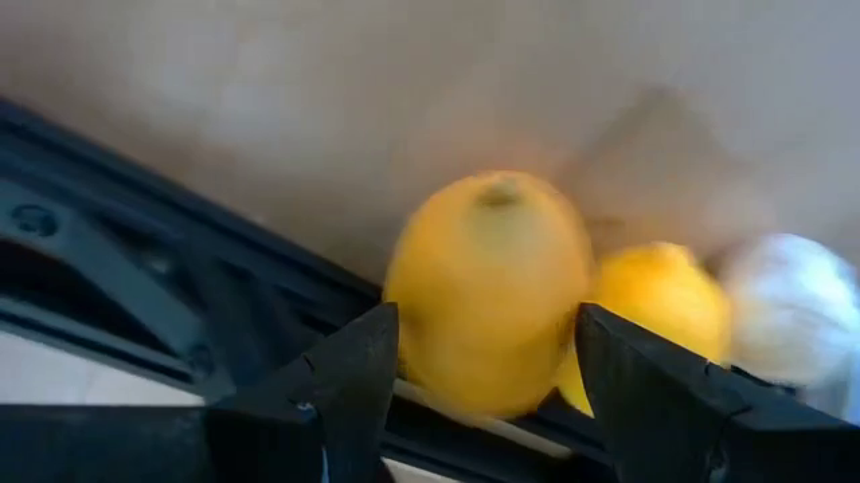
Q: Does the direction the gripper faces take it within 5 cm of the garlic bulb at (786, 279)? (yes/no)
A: No
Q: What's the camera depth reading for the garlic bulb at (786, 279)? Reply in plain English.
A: The garlic bulb at (786, 279) sits about 13.8 cm away.
